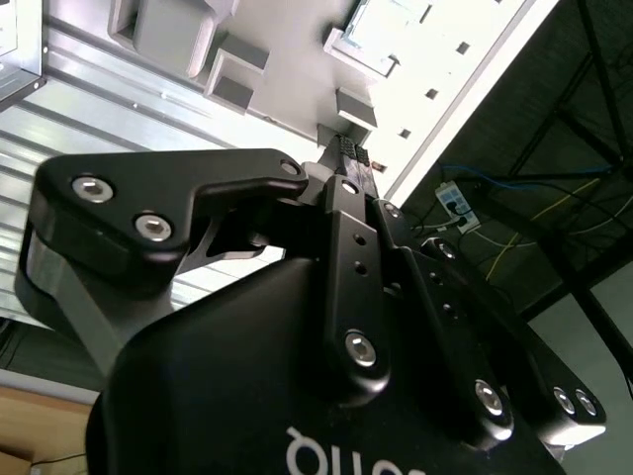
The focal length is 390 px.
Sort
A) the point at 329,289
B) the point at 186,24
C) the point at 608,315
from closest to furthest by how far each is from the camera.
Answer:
the point at 329,289 → the point at 186,24 → the point at 608,315

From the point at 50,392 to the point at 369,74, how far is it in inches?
43.59

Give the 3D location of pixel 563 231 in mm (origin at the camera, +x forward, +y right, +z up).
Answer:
(1450, 929, 19)

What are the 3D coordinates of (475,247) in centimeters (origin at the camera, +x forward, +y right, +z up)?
(152.4, 62.6, -4.6)

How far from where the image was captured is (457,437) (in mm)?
74

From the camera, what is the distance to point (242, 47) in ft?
0.923

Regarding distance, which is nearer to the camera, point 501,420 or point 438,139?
point 501,420

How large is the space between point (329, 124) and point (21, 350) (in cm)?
182.9

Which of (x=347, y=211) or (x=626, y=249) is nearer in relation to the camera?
(x=347, y=211)

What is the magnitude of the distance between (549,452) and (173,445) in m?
0.080

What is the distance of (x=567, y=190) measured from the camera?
1.308 m

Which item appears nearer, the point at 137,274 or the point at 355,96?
the point at 137,274

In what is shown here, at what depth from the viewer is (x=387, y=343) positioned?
75 mm

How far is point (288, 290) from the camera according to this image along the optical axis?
0.277ft

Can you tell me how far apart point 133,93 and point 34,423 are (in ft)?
3.481

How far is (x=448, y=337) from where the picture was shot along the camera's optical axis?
0.278 ft

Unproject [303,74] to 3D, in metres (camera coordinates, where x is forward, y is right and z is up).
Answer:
(0.309, -0.009, 0.127)

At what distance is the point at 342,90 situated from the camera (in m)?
0.315

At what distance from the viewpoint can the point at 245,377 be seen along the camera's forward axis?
0.206ft

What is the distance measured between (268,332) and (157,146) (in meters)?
0.331

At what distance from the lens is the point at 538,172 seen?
1295 millimetres

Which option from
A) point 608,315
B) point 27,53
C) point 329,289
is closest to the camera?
point 329,289

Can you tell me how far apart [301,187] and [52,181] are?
0.065 meters
